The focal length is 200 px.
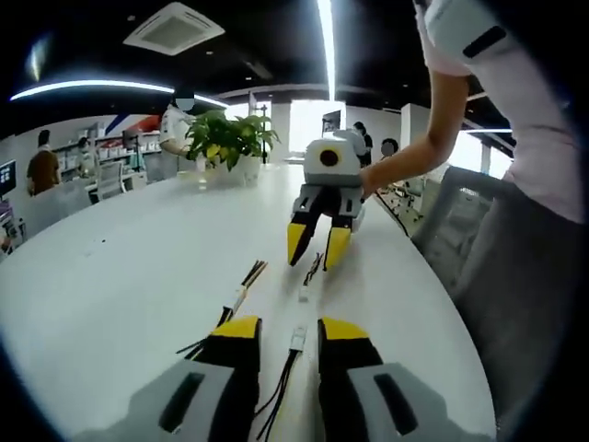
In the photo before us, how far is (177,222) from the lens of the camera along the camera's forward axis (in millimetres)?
373

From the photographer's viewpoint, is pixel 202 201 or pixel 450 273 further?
pixel 202 201

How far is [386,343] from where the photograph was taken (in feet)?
0.438

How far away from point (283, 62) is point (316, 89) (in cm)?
156.5

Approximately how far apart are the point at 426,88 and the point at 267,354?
494.0 centimetres

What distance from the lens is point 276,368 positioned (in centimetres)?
11.6

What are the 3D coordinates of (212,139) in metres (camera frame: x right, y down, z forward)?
(-0.303, -0.331, 0.626)

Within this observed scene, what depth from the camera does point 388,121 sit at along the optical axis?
435.4 cm

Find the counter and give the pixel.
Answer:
(120, 275)

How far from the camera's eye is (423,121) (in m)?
3.441

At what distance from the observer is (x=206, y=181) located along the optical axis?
0.709 m

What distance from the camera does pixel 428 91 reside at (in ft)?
8.836

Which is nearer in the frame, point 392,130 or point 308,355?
point 308,355

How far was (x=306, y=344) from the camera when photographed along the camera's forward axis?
5.44 inches

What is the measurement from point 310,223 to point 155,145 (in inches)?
236.62

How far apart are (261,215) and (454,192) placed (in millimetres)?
393

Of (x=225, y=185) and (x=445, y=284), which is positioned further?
(x=225, y=185)

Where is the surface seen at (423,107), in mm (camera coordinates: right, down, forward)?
(3248, -3017, 3315)
